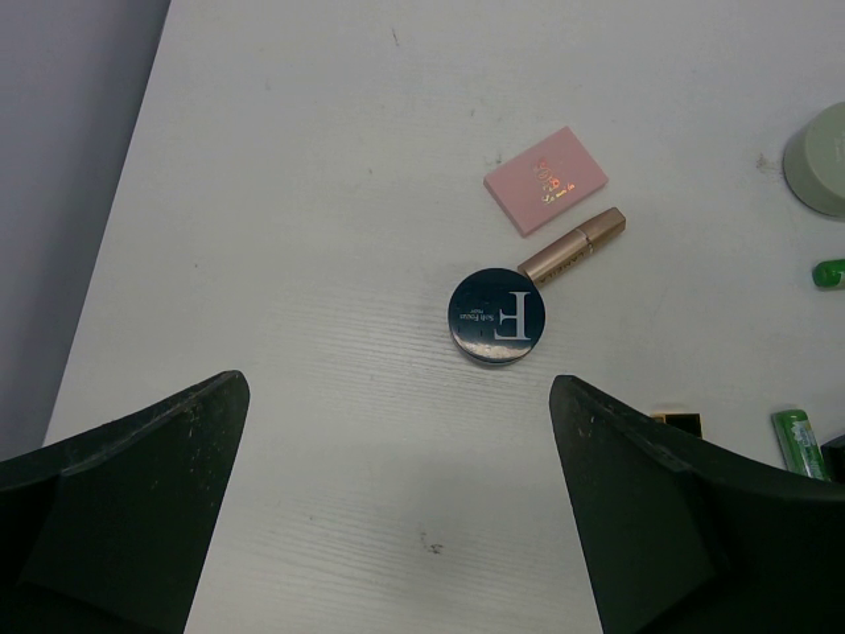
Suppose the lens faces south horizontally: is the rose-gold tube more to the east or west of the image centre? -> West.
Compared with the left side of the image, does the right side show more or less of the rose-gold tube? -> More.
